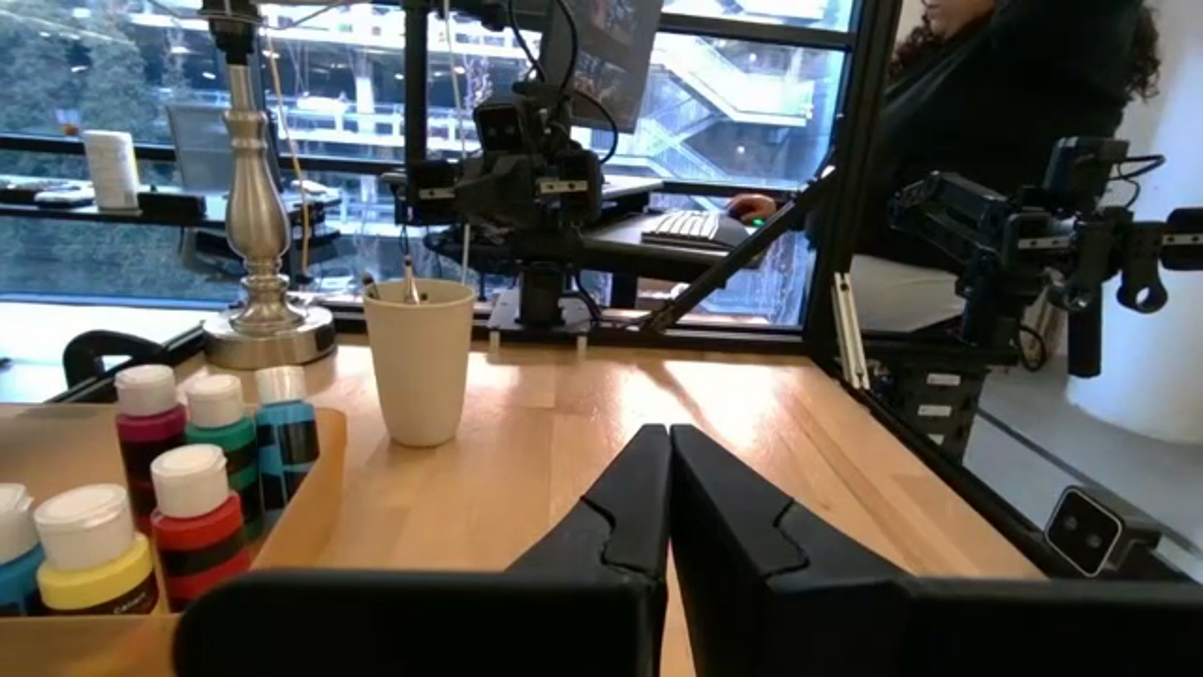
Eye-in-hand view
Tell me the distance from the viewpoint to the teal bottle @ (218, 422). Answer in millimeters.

About 338 mm.

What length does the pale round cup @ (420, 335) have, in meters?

Around 0.136 m, longest side.

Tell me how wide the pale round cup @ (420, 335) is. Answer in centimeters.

Somewhere near 6.9 cm.

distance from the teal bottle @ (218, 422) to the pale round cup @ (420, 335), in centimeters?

They're about 14.7 cm apart.

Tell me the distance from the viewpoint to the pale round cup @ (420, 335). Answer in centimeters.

45.2 cm from the camera.

